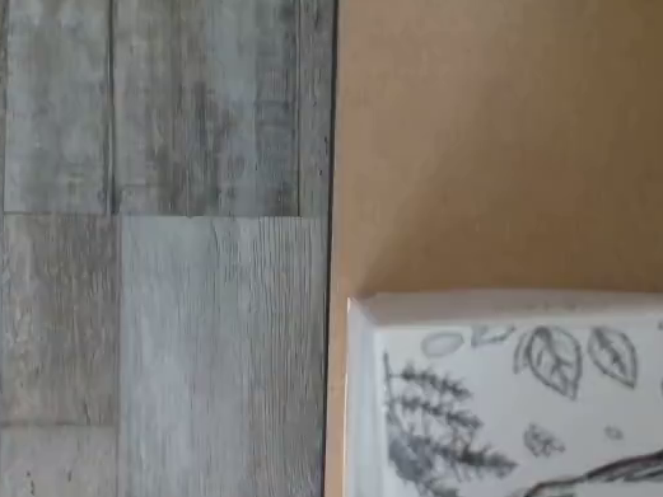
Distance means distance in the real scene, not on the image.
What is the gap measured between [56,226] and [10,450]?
0.340 ft

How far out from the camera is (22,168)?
0.360 m

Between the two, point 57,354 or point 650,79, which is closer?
point 650,79

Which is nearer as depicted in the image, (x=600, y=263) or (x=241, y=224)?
(x=600, y=263)

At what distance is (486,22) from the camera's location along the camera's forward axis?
0.285 meters

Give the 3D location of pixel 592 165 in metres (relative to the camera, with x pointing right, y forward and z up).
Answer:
(0.096, 0.281, 0.030)

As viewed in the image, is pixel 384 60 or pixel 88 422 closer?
pixel 384 60

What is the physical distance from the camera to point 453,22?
0.285 m

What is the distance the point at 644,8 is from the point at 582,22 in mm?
24

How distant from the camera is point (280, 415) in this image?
35.4cm

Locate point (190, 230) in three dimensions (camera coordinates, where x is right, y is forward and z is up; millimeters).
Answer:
(-65, 358, 8)

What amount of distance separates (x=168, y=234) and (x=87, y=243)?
37 millimetres

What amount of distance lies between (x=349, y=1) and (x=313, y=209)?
0.103 m

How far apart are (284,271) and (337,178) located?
0.085 meters

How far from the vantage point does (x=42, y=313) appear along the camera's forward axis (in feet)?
1.170

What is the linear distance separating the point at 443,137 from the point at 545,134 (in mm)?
38

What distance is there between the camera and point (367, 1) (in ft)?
0.941

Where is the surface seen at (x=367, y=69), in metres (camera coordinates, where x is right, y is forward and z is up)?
(0.013, 0.285, 0.066)

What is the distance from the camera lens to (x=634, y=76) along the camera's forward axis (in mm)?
283

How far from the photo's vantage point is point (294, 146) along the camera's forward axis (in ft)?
1.179

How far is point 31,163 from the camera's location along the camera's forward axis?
1.180ft
